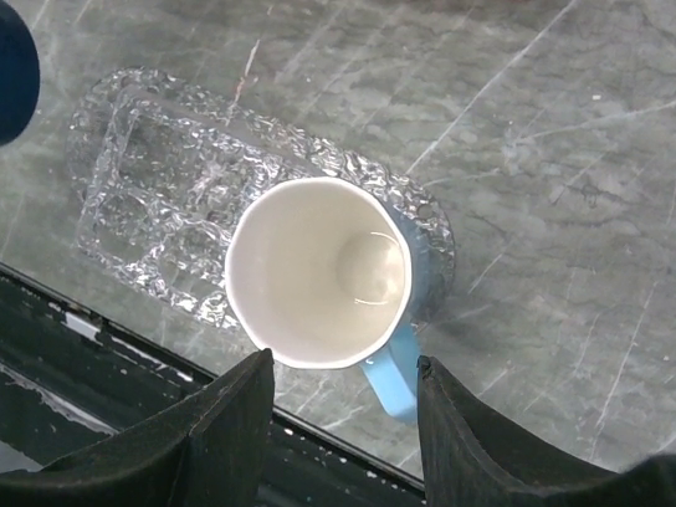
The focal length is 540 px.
1. Compute the distance along the gripper's forward axis from the finger tips to the light mug @ [328, 254]. Give it in mm.
Around 140 millimetres.
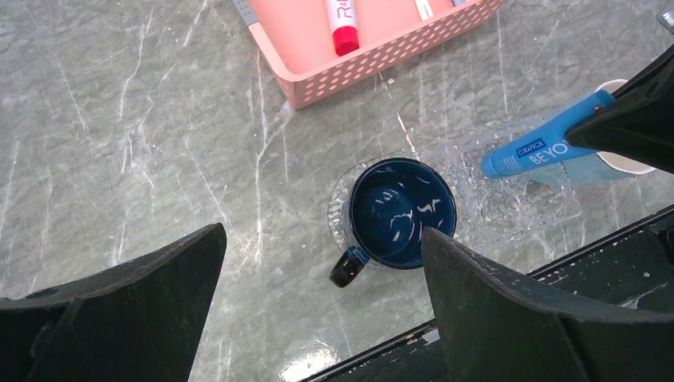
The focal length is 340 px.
2. Compute the distance along the gripper's forward axis from the finger tips to the blue toothpaste tube @ [541, 149]. Give it in mm.
Around 115 millimetres.
